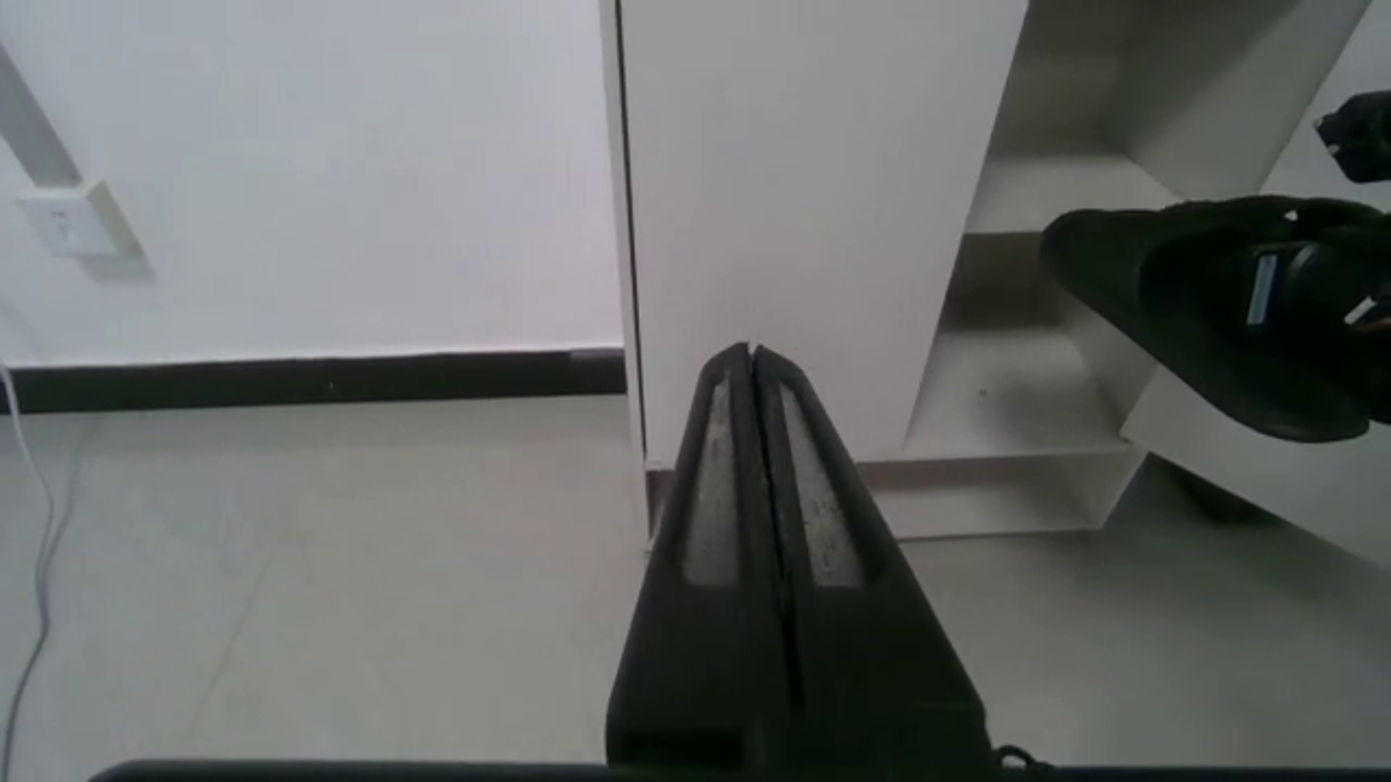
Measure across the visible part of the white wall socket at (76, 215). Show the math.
Real size ≈ 6.3 cm
Edge pixels: (72, 188), (82, 255)
Apparent size = √((82 − 72)² + (255 − 188)²) = 68 px
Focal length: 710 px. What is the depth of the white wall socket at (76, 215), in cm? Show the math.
Distance from the camera = focal length × real size ÷ apparent size = 710 × 6.3 ÷ 68 = 65.8 cm
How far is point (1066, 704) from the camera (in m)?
0.588
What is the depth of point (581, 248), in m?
0.694
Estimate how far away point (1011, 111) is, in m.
0.641
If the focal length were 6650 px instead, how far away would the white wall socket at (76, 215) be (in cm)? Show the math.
Distance from the camera = focal length × real size ÷ apparent size = 6650 × 6.3 ÷ 68 = 616.1 cm
